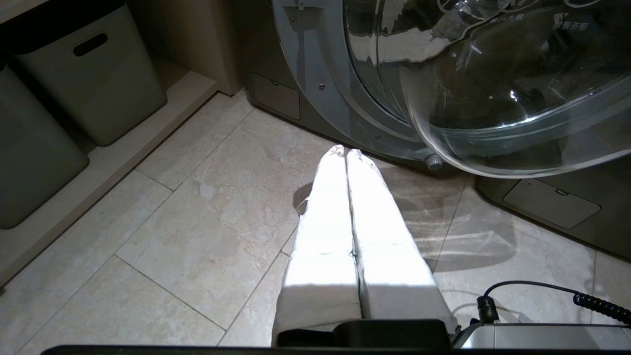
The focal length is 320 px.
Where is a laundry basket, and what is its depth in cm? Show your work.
Location: (73, 41)
Opposite edges: (44, 89), (141, 40)
Apparent span = √((141 - 44)² + (89 - 40)²) = 109 px
Physical span ≈ 23.8 cm
Depth = focal length · physical span / apparent span = 320 · 23.8 / 109 = 69.9 cm
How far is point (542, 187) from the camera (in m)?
0.72
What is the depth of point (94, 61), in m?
0.73
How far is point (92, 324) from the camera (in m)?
0.68
